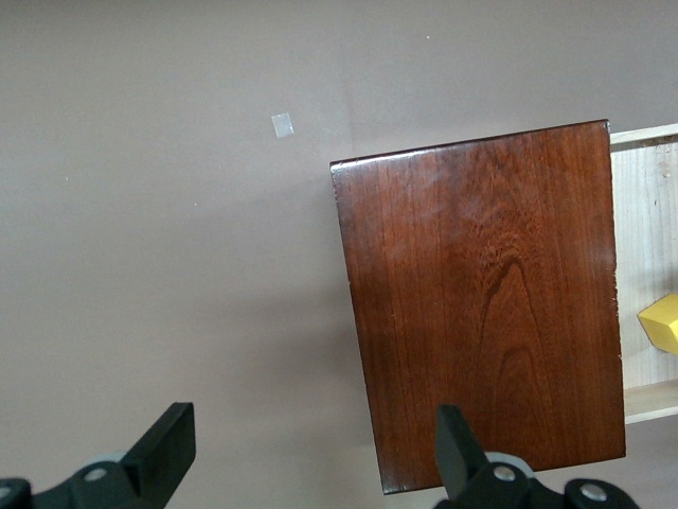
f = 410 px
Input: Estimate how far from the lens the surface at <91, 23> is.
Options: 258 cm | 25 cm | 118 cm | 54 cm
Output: 54 cm
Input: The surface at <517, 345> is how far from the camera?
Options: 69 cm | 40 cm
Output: 40 cm
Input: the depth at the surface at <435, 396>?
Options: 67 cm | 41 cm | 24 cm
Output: 41 cm
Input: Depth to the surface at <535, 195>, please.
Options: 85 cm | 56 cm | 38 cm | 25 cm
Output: 38 cm
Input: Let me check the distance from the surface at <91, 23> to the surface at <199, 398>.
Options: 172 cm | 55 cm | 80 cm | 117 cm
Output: 55 cm
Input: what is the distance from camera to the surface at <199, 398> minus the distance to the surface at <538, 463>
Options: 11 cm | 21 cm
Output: 21 cm
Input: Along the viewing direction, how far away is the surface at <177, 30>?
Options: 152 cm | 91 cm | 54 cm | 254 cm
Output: 54 cm
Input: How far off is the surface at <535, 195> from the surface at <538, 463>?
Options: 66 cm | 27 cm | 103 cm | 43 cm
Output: 27 cm
